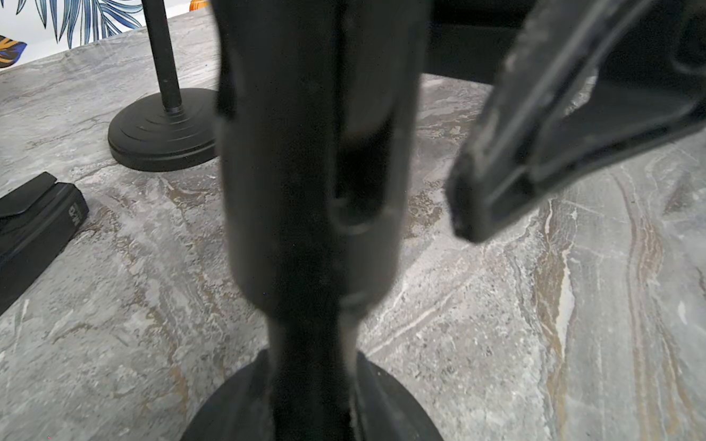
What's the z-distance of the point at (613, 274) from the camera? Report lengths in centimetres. 22.8 cm
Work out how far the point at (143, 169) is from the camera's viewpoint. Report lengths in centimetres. 26.1 cm
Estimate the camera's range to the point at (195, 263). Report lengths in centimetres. 20.8 cm
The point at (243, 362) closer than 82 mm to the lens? Nope
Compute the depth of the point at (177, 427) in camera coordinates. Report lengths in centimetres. 15.3 cm
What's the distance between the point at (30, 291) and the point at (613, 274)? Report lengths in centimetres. 33.0 cm
